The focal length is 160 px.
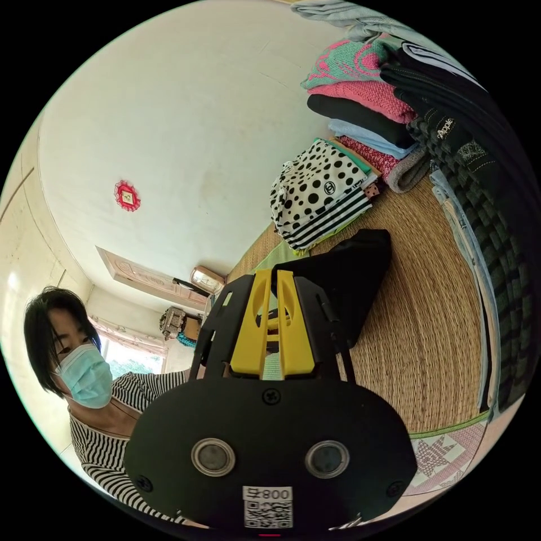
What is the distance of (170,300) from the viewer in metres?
2.290

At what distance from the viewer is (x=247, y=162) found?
25.45 inches

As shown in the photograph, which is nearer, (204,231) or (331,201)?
(331,201)

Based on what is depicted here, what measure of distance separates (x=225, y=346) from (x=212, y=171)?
87.4cm

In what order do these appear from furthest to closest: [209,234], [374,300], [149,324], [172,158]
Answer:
[149,324], [209,234], [172,158], [374,300]

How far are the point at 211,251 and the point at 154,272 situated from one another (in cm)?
111.0

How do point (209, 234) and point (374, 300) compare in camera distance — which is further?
point (209, 234)

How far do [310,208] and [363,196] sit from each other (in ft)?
0.458

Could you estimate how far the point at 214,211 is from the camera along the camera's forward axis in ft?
2.938

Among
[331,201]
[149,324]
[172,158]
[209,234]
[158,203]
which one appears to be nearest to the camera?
[331,201]

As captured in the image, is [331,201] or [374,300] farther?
[331,201]

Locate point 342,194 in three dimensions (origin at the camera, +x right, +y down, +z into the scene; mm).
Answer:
(179, -197, 337)

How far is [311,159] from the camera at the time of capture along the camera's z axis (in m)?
0.429

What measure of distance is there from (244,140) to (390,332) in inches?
33.40

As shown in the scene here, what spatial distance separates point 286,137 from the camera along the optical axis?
535 millimetres

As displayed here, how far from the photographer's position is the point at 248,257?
1.140 metres

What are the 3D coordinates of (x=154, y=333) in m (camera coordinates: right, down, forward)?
(-2.394, 1.230, 2.647)

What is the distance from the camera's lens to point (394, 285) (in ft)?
0.858

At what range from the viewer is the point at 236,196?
81.4cm

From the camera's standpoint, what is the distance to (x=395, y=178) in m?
0.245

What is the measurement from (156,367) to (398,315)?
3.903 metres

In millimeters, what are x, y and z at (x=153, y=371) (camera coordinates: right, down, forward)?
(-2425, 2008, 2399)

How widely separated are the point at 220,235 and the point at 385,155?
1.031 meters
